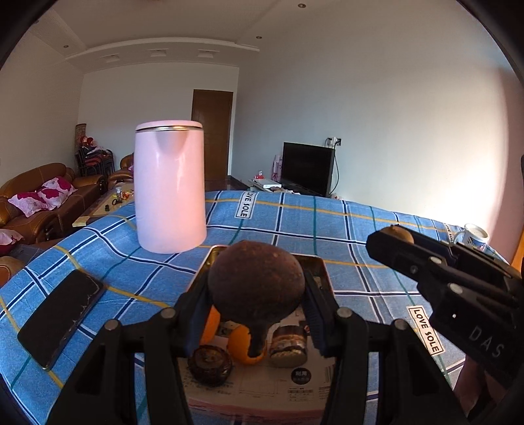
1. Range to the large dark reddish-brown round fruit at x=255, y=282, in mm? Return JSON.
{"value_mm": 84}
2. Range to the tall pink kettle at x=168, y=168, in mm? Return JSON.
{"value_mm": 270}
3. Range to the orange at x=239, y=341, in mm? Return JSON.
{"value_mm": 149}
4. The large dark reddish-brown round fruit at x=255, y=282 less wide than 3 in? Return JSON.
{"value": true}
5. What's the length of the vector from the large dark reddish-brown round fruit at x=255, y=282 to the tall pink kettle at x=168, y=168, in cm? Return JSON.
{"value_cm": 25.2}
